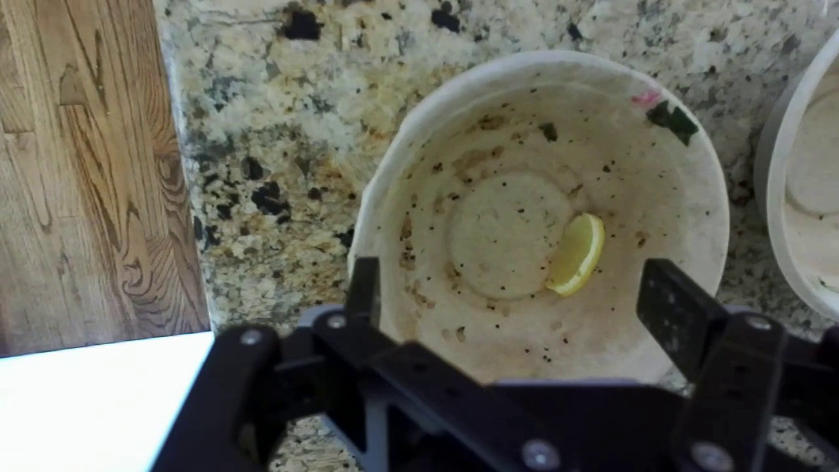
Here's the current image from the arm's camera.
Give your best guess for how wide the lemon wedge is.
a. 3cm
b. 1cm
a

The lemon wedge: how long?
a. 5cm
b. 9cm
c. 2cm
d. 3cm
a

What depth does the camera see the speckled bowl at (552, 136) at?
a. 60cm
b. 41cm
c. 29cm
d. 87cm
c

